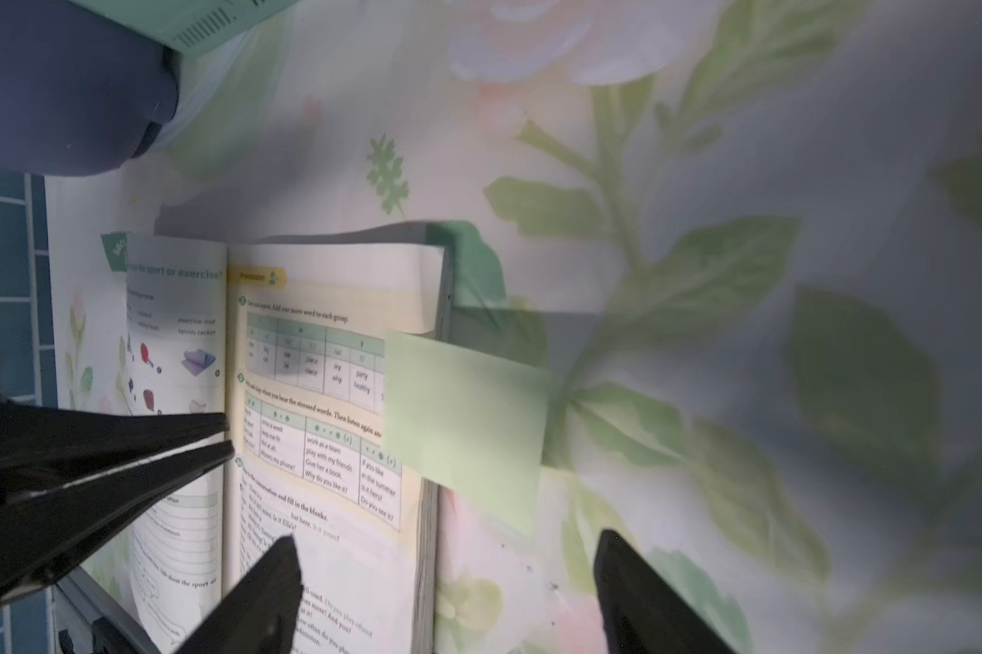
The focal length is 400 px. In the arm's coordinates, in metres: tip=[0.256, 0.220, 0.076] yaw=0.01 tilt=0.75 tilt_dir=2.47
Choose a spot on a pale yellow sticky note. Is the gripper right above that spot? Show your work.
Pale yellow sticky note: pixel (464, 414)
Going straight down, the gripper lands at: (532, 466)
Gap right in the image ~ -0.027 m
Gap up in the image ~ 0.014 m
Image right, in the arm's axes = (cos(yaw), sin(yaw)) = (cos(0.01), sin(0.01)) = (1.000, 0.010)
Image up, in the arm's axes = (-sin(yaw), cos(yaw)) = (-0.010, 1.000)
Move = gap right * image right + gap up * image up = -0.027 * (1.000, 0.010) + 0.014 * (-0.010, 1.000) = (-0.027, 0.014) m
Goal = tip + move = (0.256, 0.220) + (-0.027, 0.014) = (0.229, 0.234) m
Distance to move = sqrt((-0.027)**2 + 0.014**2) = 0.030 m
Lined up (within 0.02 m)? 0.030 >= 0.02, so no
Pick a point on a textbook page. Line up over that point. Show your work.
Textbook page: pixel (317, 302)
Going straight down, the gripper lands at: (532, 466)
Gap right in the image ~ -0.113 m
Gap up in the image ~ 0.054 m
Image right, in the arm's axes = (cos(yaw), sin(yaw)) = (cos(0.01), sin(0.01)) = (1.000, 0.010)
Image up, in the arm's axes = (-sin(yaw), cos(yaw)) = (-0.010, 1.000)
Move = gap right * image right + gap up * image up = -0.113 * (1.000, 0.010) + 0.054 * (-0.010, 1.000) = (-0.114, 0.053) m
Goal = tip + move = (0.256, 0.220) + (-0.114, 0.053) = (0.142, 0.273) m
Distance to move = sqrt((-0.114)**2 + 0.053**2) = 0.126 m
Lined up already (within 0.02 m)? 0.126 >= 0.02, so no
